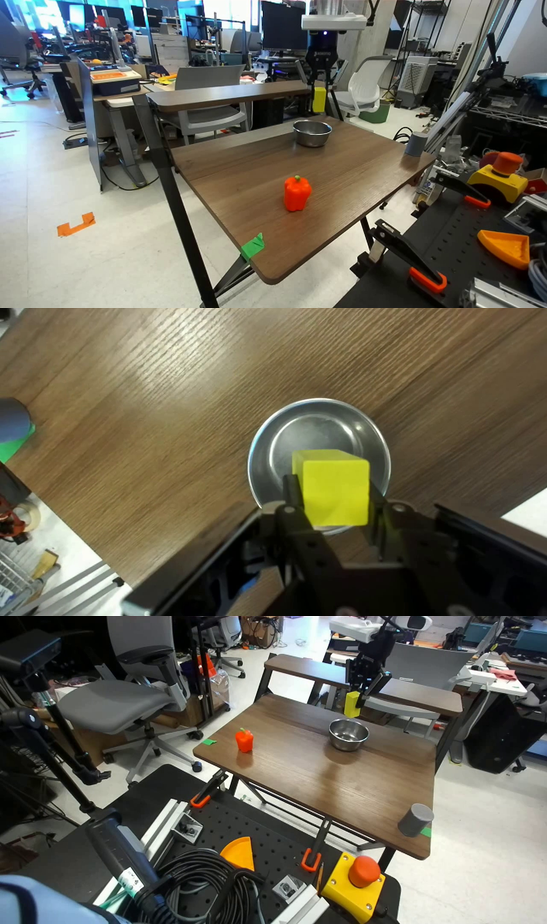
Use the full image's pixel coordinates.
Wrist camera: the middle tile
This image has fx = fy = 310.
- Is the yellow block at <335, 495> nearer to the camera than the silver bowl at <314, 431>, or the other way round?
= yellow block
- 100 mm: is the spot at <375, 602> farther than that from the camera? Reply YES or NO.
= NO.
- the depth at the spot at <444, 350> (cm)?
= 28.3
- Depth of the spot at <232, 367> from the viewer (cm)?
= 29.5
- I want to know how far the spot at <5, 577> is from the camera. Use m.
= 1.113
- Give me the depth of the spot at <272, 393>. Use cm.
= 29.9
